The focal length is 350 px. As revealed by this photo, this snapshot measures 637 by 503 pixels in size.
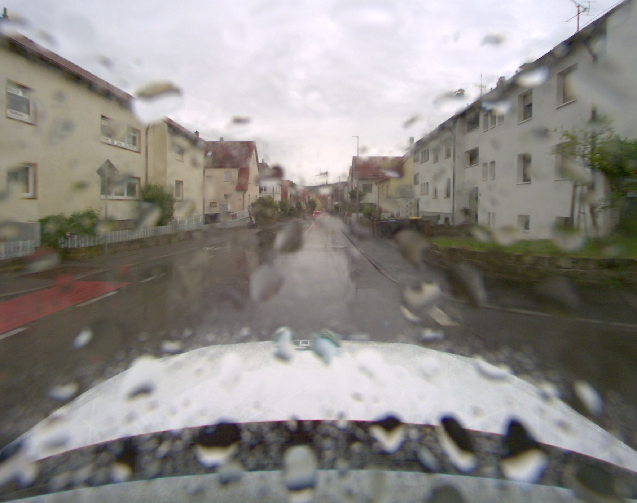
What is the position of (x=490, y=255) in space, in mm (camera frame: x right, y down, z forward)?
(3490, 55, 7373)

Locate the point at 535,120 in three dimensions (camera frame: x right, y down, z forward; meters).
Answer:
(8.98, -5.41, 14.35)

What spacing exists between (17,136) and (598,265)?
17.1 metres

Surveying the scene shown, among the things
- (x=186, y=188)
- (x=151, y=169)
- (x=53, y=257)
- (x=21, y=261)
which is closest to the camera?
(x=21, y=261)

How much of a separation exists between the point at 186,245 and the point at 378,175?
43.6 meters

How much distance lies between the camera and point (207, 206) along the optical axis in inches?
1157

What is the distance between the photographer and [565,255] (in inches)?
254

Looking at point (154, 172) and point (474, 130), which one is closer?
point (474, 130)

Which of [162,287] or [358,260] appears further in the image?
[162,287]

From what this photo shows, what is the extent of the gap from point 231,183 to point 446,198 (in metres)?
26.6

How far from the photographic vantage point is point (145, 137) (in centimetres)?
2040

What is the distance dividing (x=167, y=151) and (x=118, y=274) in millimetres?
11791

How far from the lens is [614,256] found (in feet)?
19.9

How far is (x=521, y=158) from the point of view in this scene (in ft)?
51.8

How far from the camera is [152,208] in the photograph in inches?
787

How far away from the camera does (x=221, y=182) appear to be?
137 ft

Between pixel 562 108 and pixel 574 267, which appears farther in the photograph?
pixel 562 108

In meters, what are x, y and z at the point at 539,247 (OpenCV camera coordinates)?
(4.53, -0.12, 7.46)

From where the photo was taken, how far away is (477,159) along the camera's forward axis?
20957mm

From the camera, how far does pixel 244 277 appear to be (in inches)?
315

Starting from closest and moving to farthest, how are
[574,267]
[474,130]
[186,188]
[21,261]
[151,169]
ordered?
[574,267] → [21,261] → [474,130] → [151,169] → [186,188]

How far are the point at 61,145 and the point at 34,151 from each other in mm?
1401

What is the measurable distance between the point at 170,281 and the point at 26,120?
12.7 meters
